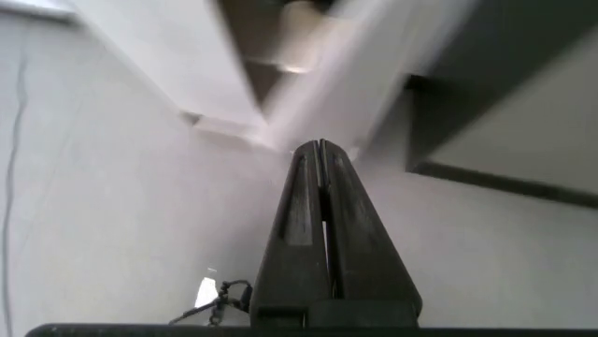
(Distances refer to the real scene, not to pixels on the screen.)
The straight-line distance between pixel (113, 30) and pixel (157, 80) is 183 mm.
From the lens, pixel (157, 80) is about 769 mm away.
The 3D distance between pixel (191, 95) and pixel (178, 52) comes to 202 mm.
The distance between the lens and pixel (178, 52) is 619 mm.
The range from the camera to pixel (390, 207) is 907 mm.
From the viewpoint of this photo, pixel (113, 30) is 592 mm away.
